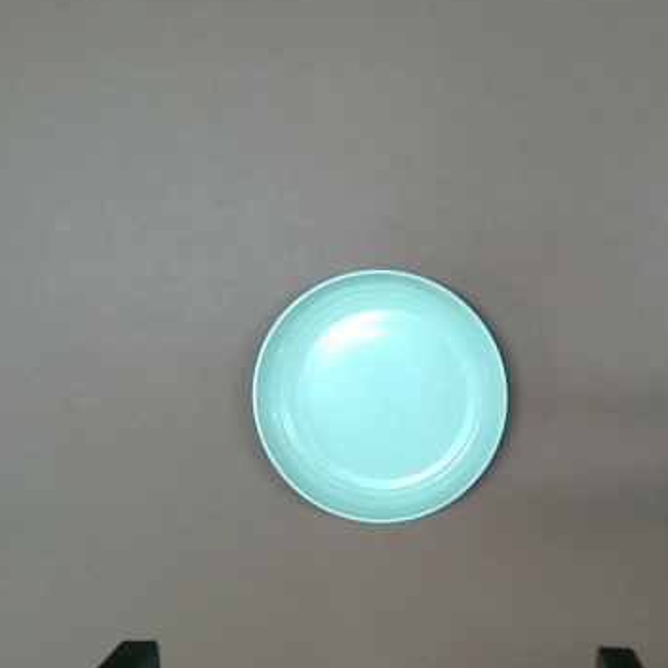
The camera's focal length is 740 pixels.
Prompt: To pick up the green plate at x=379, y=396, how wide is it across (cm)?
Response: 20 cm

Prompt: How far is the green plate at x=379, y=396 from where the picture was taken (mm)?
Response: 599 mm

